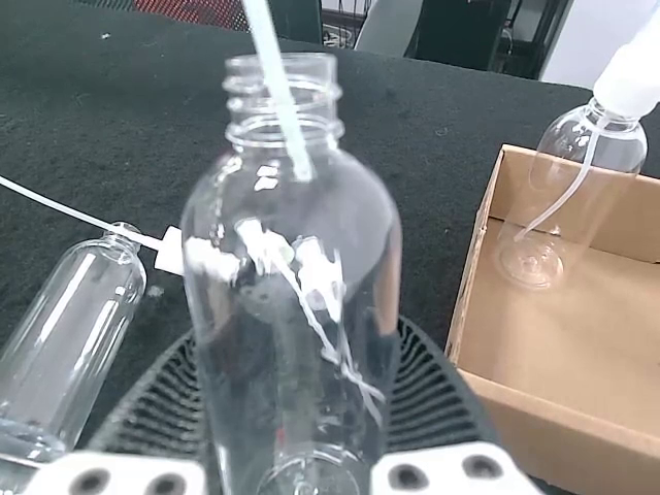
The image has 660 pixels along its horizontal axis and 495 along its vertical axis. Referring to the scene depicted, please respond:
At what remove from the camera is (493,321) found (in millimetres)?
315

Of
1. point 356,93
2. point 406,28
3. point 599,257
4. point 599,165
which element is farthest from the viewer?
point 406,28

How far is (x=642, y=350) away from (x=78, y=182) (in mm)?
425

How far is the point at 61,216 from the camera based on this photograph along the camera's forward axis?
35.2 centimetres

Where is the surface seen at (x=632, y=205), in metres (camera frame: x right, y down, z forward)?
(0.210, -0.025, 0.320)

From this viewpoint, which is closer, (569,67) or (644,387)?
(644,387)

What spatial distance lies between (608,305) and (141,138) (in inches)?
15.43

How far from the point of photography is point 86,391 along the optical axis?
22.5 centimetres

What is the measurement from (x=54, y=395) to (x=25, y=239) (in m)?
0.166

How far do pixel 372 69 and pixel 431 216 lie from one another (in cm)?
21.8

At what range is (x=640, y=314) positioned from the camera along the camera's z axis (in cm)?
31.8

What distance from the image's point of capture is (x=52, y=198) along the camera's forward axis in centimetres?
36.5

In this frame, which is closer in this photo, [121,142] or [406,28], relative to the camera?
[121,142]

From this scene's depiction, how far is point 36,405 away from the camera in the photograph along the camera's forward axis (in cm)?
20.7

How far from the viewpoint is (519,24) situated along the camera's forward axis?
1.436 meters

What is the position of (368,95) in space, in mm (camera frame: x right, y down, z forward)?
(46, -151, 479)

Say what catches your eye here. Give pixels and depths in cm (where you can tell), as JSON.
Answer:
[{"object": "open bottle", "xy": [293, 277]}, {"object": "cardboard box", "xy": [485, 339], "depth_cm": 30.6}]

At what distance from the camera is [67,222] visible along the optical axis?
13.69 inches
